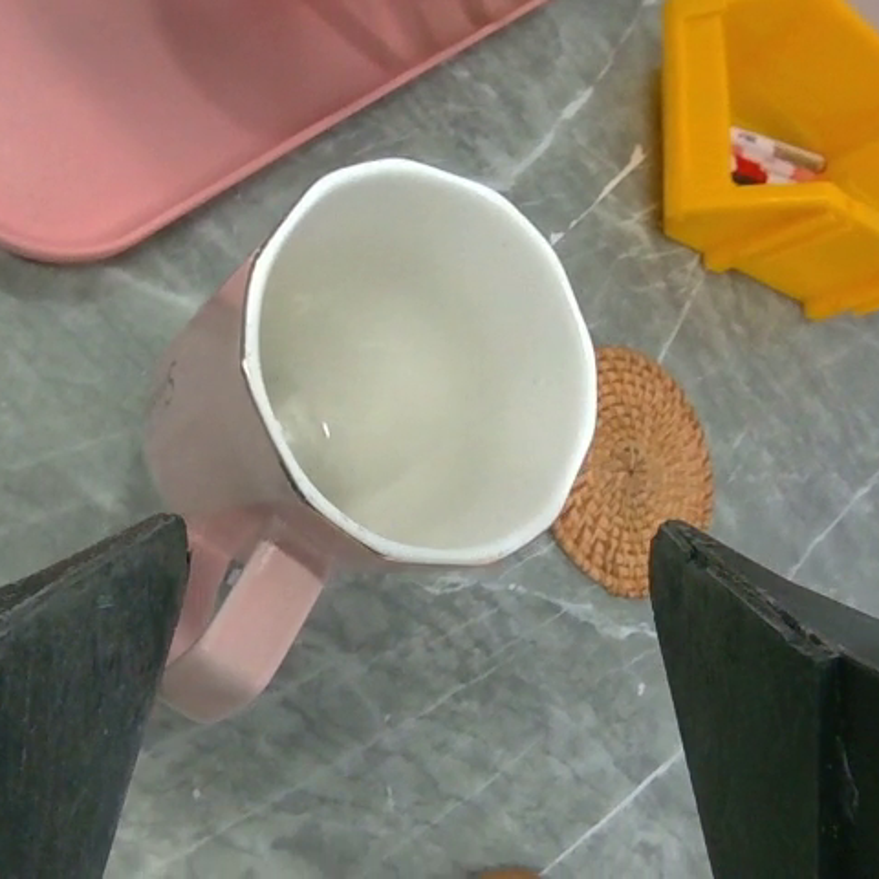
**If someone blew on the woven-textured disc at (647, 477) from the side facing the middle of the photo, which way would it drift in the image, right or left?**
Right

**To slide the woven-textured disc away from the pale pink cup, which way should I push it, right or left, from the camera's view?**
Right

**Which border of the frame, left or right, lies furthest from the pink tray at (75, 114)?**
Right

